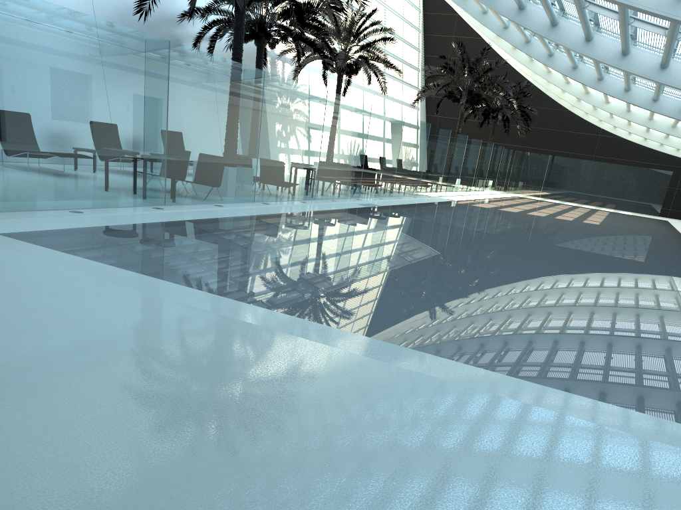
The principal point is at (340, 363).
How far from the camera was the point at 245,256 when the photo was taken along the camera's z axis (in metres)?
7.39

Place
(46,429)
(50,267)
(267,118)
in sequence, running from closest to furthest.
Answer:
(46,429)
(50,267)
(267,118)

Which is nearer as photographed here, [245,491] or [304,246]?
[245,491]

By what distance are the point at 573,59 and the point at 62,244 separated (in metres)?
18.1

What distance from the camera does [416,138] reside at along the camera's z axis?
20.8 metres

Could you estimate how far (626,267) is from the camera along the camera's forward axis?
11.5 meters

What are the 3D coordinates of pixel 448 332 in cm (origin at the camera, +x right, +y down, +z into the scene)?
(101, -28, 540)

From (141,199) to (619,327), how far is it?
7.69 metres

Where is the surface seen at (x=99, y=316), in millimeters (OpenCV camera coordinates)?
(-1808, -348, 4349)

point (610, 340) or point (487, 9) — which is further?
point (487, 9)

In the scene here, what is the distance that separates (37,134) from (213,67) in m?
3.96

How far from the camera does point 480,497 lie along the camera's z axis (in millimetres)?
2704

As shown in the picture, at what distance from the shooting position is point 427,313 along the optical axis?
594 centimetres

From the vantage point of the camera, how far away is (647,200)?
35.0 meters

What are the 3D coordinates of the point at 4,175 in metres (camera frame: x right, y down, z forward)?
(-4.41, -2.46, 7.60)

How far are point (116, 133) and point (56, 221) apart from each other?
6.98ft

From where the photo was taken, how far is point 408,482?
2.74 m

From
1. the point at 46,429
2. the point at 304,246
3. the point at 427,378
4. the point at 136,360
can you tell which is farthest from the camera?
the point at 304,246

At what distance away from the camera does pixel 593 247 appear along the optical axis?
14193 millimetres

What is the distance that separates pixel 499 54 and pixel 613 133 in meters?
8.84

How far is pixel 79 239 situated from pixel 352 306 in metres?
3.60

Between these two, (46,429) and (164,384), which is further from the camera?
(164,384)

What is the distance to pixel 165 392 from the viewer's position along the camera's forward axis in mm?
3294
